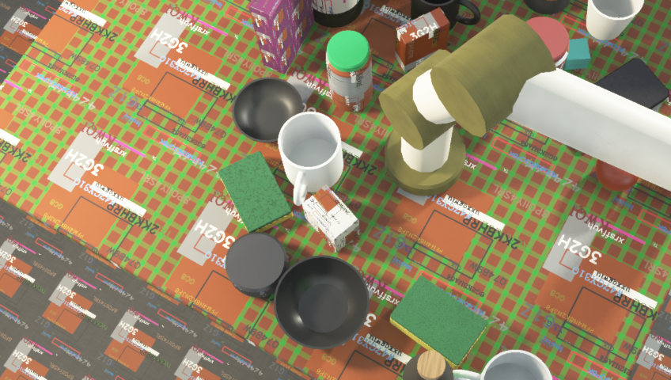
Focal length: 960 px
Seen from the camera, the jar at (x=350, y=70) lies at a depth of 128 cm.
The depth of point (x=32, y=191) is 139 cm.
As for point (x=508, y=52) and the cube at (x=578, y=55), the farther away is the cube at (x=578, y=55).
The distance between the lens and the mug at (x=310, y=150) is 138 cm.
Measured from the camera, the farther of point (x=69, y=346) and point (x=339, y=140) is point (x=69, y=346).
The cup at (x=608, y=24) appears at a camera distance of 137 cm.
